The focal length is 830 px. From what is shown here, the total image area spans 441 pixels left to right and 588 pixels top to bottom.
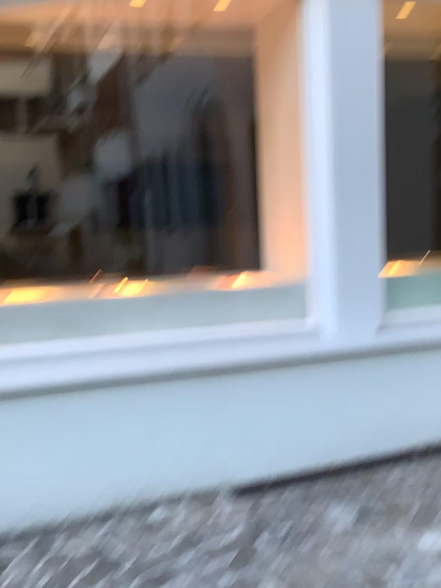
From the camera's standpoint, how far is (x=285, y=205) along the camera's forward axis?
11.1 feet

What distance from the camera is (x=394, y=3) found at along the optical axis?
3.22m

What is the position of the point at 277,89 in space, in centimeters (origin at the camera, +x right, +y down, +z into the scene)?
(23, -81, 332)

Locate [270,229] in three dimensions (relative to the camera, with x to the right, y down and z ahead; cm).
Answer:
(20, -26, 338)

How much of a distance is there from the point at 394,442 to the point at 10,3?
6.80 ft

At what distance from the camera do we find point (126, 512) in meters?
2.85

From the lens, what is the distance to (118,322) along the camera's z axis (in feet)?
9.71

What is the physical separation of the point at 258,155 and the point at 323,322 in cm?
73

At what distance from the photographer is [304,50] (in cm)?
317

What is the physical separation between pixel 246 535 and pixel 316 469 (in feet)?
1.92

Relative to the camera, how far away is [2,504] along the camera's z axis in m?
2.77

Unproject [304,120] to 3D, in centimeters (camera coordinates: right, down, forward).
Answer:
(33, -67, 322)

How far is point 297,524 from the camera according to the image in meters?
2.71

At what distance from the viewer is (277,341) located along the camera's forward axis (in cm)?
311

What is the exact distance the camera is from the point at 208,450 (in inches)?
119
